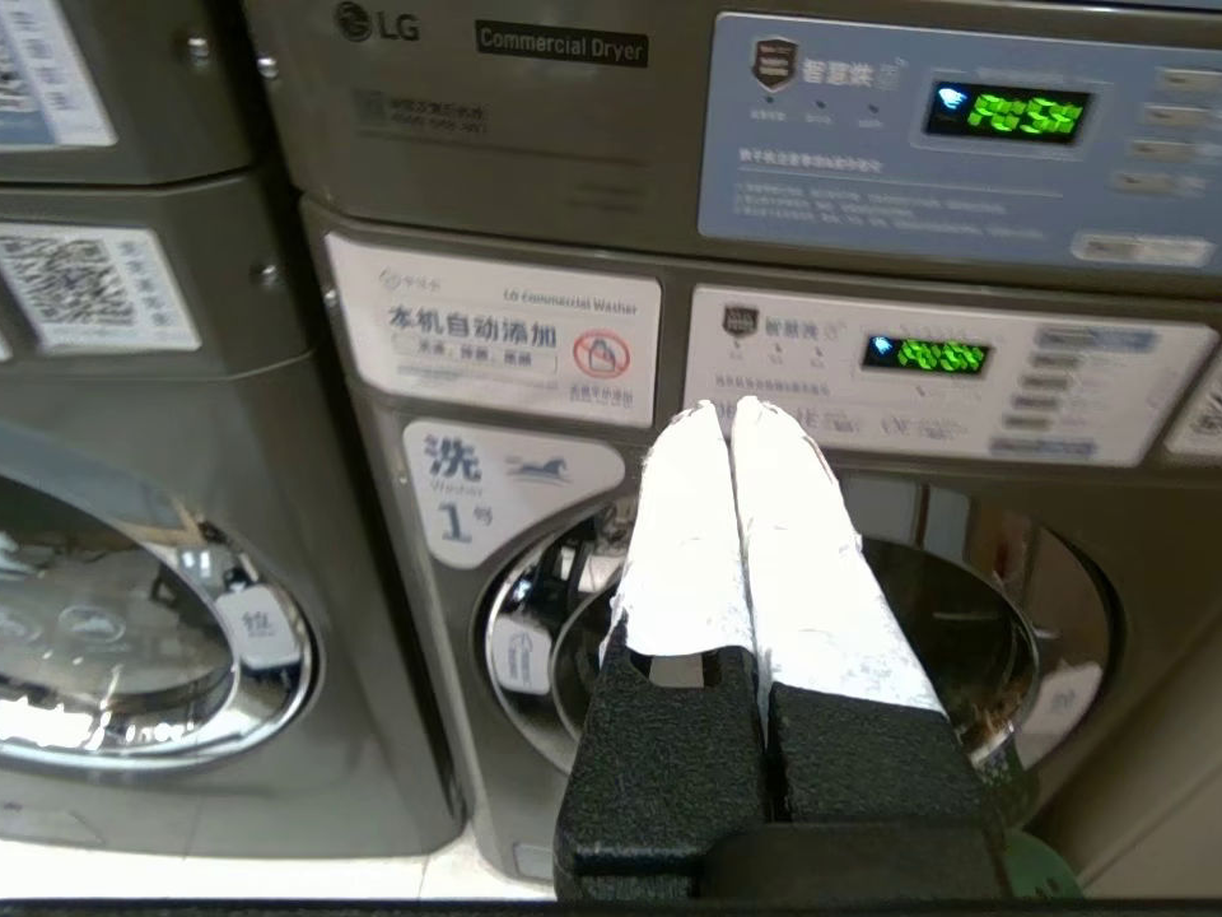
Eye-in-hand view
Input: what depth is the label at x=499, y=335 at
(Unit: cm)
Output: 48.4
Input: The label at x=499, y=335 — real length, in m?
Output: 0.188
